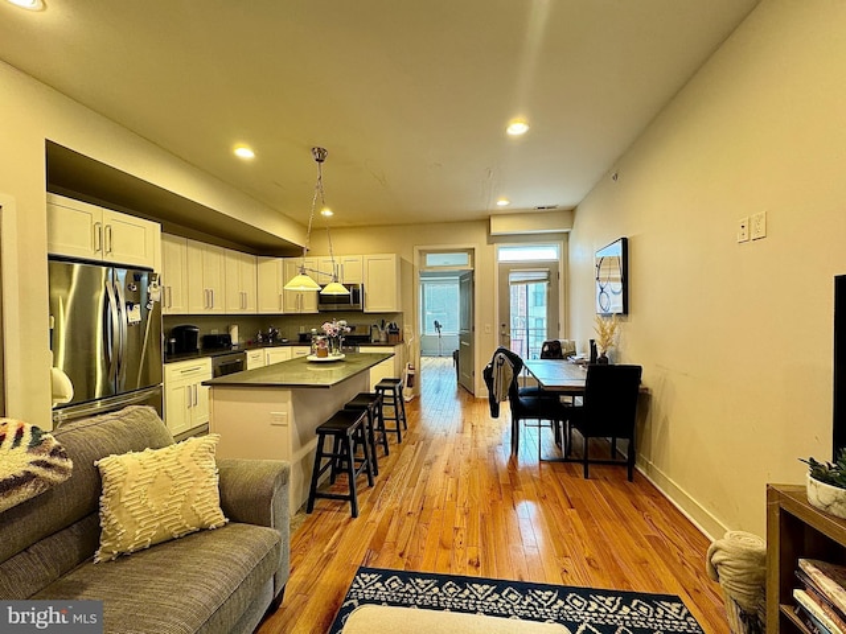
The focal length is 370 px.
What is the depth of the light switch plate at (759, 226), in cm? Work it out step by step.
Opposite edges: (758, 212), (758, 240)
True size ≈ 13.4 cm
Size in the image = 240 - 212 = 28 px
Distance = focal length × true size / size in the image = 370 × 13.4 / 28 = 177.1 cm
